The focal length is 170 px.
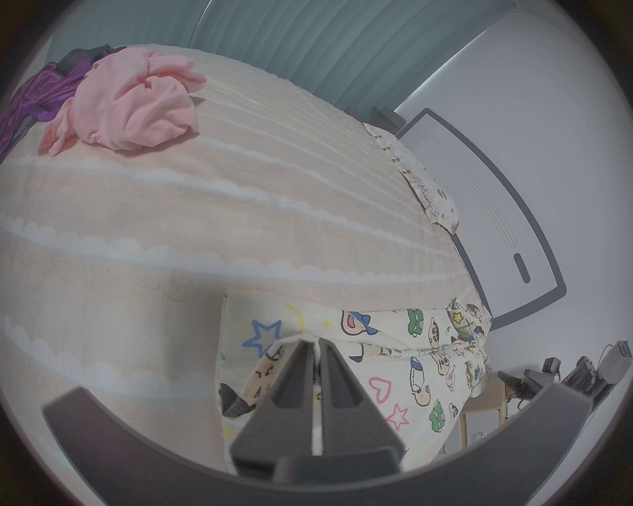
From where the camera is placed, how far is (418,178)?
25.40 inches

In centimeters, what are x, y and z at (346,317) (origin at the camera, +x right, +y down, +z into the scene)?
(2.4, 4.9, 12.5)

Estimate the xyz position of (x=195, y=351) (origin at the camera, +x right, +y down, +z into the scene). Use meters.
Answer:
(-0.069, 0.057, 0.077)

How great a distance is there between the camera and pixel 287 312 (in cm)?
10.5

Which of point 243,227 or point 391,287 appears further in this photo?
point 391,287

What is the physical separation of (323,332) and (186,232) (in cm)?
12.0

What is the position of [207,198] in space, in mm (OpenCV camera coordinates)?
(-92, -47, 128)

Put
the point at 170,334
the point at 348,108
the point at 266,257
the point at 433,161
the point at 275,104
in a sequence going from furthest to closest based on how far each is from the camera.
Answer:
1. the point at 348,108
2. the point at 433,161
3. the point at 275,104
4. the point at 266,257
5. the point at 170,334

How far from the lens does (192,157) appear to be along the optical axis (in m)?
0.136

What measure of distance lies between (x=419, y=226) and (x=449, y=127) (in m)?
1.035

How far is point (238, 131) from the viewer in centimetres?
19.9

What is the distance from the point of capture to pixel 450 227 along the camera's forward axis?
739mm

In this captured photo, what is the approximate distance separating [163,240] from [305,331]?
11.5 centimetres

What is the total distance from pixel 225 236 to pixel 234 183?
6.3cm

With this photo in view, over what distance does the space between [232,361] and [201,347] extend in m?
0.023

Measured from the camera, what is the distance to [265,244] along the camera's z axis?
140 mm

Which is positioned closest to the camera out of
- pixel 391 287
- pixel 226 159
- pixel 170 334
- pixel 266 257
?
pixel 170 334

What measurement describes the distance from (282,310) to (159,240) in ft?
0.323

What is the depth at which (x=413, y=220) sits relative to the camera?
0.438 meters

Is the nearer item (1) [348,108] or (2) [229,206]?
(2) [229,206]

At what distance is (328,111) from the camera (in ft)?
2.119

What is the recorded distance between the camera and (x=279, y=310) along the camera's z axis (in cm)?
10.3

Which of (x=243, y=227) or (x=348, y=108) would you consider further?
(x=348, y=108)
